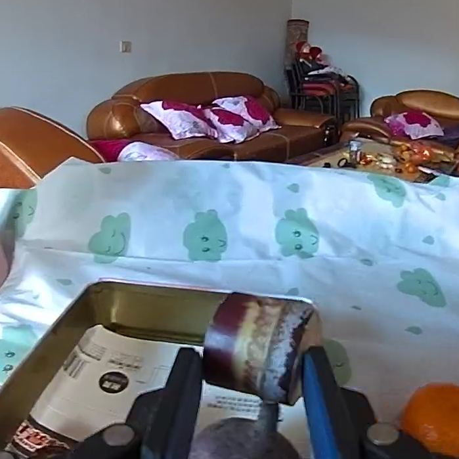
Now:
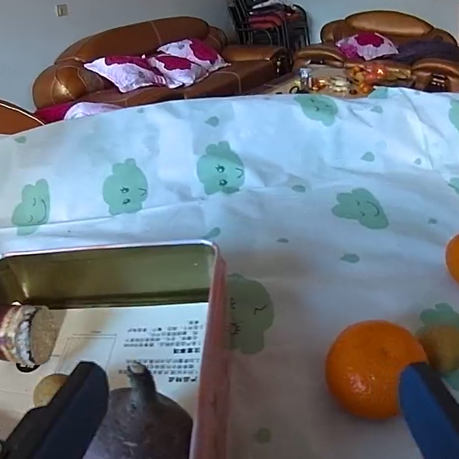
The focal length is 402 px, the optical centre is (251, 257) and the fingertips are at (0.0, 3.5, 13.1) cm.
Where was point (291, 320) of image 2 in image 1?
[365, 378]
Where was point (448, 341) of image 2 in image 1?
out of view
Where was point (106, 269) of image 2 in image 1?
[197, 310]
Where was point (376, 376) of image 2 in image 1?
[447, 428]
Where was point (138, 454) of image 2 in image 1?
out of view
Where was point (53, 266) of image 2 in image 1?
[148, 299]
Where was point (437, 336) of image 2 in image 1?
out of view
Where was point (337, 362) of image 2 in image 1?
[414, 415]
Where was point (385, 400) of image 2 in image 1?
[454, 448]
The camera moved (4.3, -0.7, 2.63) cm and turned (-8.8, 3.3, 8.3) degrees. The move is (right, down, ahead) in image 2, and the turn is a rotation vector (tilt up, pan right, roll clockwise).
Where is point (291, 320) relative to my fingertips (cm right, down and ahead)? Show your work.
In image 1: (365, 378)
Lens distortion: too large to triangulate
Depth ~ 22.4 cm
Right of the camera = (x - centre x) * depth / focal length = (291 - 251) * 22.4 / 402 = 2.2 cm
Down from the camera = (y - centre y) * depth / focal length = (320 - 257) * 22.4 / 402 = 3.5 cm
Offset = (right, down, depth) - fingertips = (2.2, 3.5, 22.4) - (0.0, 3.5, 13.1) = (2.2, 0.0, 9.3) cm
Would closing now pinch that exact spot? no
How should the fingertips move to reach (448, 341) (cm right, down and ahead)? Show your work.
In image 1: out of view, so can't triangulate
Depth ~ 17.7 cm
Right of the camera ~ 9.7 cm
Down from the camera ~ 4.1 cm
Offset = (right, down, depth) - fingertips = (9.7, 4.1, 17.7) - (0.0, 3.5, 13.1) = (9.7, 0.6, 4.6) cm
Would closing now pinch that exact spot? no
